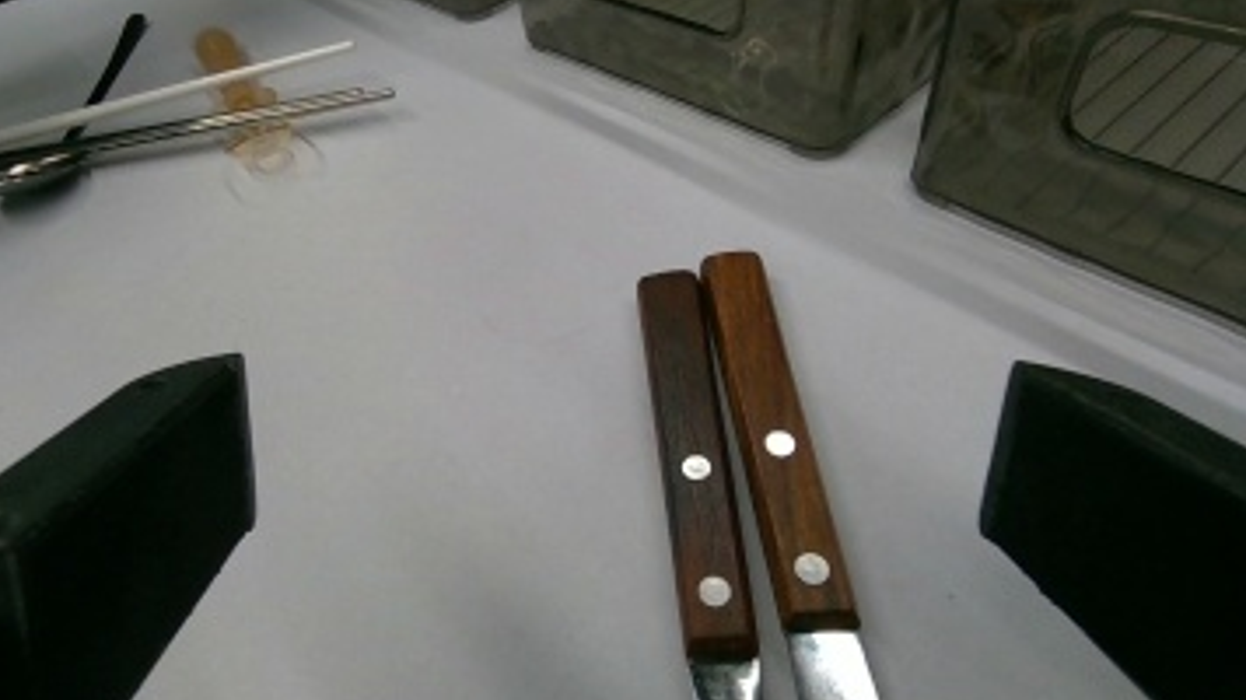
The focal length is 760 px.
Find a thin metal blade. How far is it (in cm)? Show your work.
Location: (834, 691)
Opposite edges: (798, 695), (870, 681)
Apparent span = √((870 − 798)² + (695 − 681)²) = 73 px
Real span ≈ 1.2 cm
Depth = focal length × real span ÷ apparent span = 760 × 1.2 ÷ 73 = 12.5 cm
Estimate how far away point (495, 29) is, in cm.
33.1
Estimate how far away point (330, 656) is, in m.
0.151
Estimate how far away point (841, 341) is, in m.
0.183
